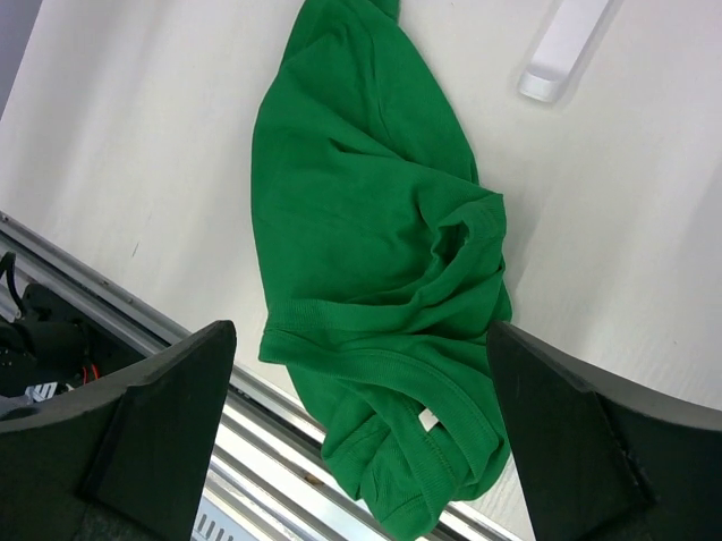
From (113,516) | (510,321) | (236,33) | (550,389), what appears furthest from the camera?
(236,33)

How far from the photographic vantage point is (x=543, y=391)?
10.5cm

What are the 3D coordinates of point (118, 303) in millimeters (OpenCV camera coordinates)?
(-254, 34, 463)

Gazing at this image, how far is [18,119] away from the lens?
0.54 m

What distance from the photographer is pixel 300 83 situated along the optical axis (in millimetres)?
369

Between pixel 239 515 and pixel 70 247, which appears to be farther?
pixel 70 247

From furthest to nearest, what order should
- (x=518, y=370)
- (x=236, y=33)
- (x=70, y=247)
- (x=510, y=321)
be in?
1. (x=70, y=247)
2. (x=236, y=33)
3. (x=510, y=321)
4. (x=518, y=370)

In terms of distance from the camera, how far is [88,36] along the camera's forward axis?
1.658 feet

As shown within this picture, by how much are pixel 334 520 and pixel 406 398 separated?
14.9 cm

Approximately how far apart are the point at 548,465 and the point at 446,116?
29.0cm

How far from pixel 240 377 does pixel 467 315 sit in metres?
0.22

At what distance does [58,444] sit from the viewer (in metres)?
0.07

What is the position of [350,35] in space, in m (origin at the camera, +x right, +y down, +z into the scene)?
(-0.008, -0.193, 0.365)

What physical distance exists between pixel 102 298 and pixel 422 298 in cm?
36.1

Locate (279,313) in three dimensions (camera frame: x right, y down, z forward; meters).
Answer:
(-0.058, 0.031, 0.318)

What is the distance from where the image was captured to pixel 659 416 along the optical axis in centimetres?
7.0

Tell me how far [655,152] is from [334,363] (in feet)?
0.86

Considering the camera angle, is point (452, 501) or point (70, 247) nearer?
point (452, 501)

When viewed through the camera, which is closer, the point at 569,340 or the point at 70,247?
the point at 569,340

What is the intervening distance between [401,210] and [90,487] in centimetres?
27.8

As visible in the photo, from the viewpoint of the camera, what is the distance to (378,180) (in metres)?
0.33

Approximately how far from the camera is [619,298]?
0.979 ft

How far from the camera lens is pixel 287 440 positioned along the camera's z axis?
0.38m
